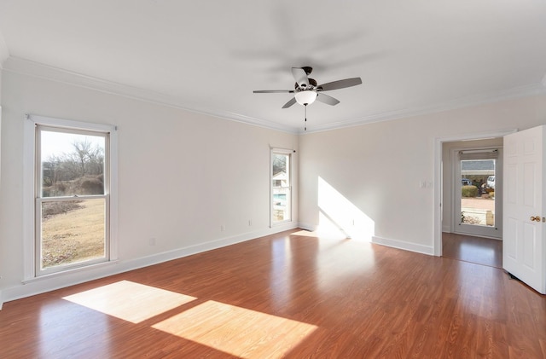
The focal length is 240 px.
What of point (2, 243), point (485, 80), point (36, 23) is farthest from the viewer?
point (485, 80)

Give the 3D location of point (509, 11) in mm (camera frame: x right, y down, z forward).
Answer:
(1886, -1339, 1934)

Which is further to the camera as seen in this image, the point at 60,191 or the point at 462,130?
the point at 462,130

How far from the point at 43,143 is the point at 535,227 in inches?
248

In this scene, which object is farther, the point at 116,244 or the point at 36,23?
the point at 116,244

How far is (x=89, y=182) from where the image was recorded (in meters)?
3.39

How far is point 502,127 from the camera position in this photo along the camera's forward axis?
3.81 m

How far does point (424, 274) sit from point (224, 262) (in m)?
3.08

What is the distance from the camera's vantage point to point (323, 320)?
2426 millimetres

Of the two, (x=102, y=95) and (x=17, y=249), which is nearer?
(x=17, y=249)

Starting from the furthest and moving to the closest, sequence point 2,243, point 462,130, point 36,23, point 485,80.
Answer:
point 462,130 > point 485,80 > point 2,243 > point 36,23

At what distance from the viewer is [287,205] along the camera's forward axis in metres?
6.58

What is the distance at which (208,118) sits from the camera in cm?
471

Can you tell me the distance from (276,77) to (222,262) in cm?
302

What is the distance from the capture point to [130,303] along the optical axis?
2.73m

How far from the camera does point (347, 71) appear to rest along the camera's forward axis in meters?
3.02

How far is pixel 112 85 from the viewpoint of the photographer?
3436 millimetres

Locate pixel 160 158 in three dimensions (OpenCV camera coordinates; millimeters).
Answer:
(-1865, -355, 4035)

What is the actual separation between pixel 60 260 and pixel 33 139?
1562mm

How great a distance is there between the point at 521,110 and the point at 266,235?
200 inches

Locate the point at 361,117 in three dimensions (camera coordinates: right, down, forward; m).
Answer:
(1.92, -1.36, 5.28)

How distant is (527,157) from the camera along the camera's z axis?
3252 mm

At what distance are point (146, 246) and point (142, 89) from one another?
2461 mm
